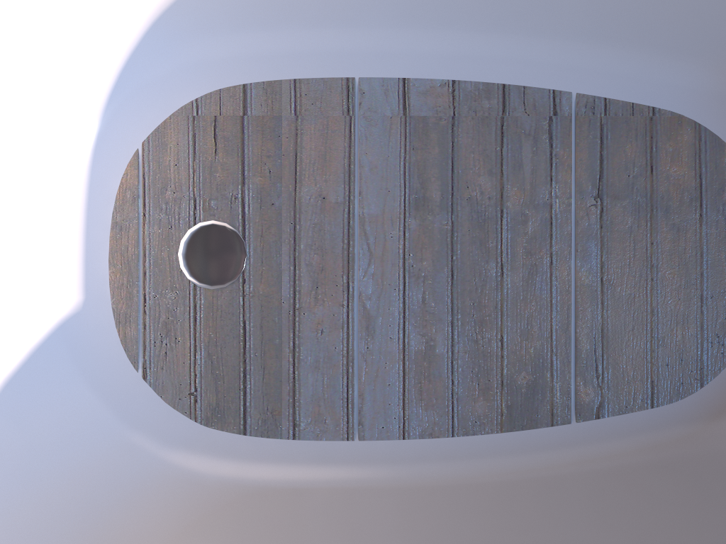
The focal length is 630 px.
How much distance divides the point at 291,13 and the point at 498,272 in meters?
0.57

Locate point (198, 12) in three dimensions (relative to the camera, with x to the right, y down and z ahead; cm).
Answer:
(-27, -43, 103)

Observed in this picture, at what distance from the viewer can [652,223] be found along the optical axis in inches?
44.5

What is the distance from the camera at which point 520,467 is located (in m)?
1.10

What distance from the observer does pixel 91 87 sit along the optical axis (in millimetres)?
1055

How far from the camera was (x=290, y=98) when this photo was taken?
44.5 inches

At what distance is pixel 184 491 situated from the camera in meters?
1.05

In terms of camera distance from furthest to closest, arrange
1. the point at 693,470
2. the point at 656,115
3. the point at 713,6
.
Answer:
1. the point at 656,115
2. the point at 693,470
3. the point at 713,6

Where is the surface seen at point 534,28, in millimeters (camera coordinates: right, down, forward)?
(290, -412, 1065)

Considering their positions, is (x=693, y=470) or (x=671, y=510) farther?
(x=693, y=470)

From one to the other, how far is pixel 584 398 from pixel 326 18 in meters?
0.80

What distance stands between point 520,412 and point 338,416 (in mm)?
326

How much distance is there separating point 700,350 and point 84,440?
1.08 m

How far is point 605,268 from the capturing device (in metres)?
1.13

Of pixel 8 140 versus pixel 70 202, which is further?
pixel 70 202

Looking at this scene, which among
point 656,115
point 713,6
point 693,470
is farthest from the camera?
point 656,115

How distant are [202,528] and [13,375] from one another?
15.3 inches

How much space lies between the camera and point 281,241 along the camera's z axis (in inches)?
44.5

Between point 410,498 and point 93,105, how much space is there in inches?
33.8

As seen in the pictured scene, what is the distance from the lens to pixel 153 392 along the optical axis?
1.13m

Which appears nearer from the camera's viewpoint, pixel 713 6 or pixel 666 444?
pixel 713 6

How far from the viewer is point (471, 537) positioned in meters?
0.97

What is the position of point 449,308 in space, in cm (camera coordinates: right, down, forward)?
(15, 7, 113)
